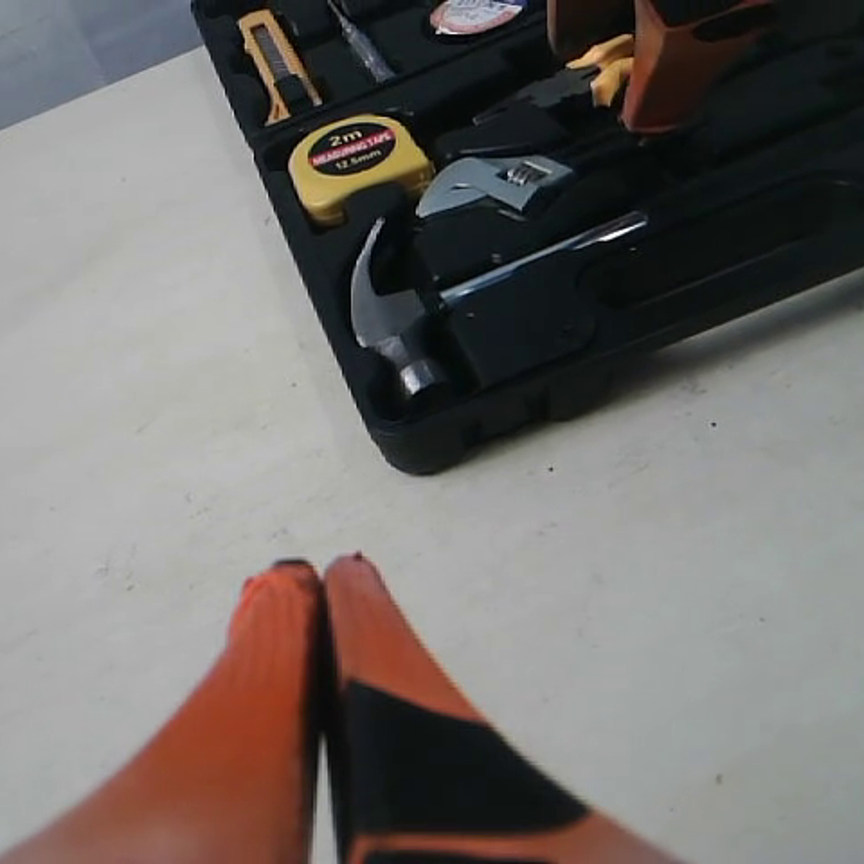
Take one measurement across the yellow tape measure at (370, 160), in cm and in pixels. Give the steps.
Physical size ~ 5.7 cm
Edges: (295, 188), (417, 144)
Size in pixels = sqrt((417 - 295)**2 + (188 - 144)**2) = 130 px
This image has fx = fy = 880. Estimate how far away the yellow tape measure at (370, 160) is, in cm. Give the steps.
Distance from the camera = focal length * physical size / size in pixels = 880 * 5.7 / 130 = 38.6 cm
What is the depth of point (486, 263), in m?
0.332
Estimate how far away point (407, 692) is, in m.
0.082
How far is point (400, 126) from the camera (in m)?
0.404
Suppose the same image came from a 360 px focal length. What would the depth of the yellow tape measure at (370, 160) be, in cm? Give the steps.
Distance from the camera = focal length * physical size / size in pixels = 360 * 5.7 / 130 = 15.8 cm
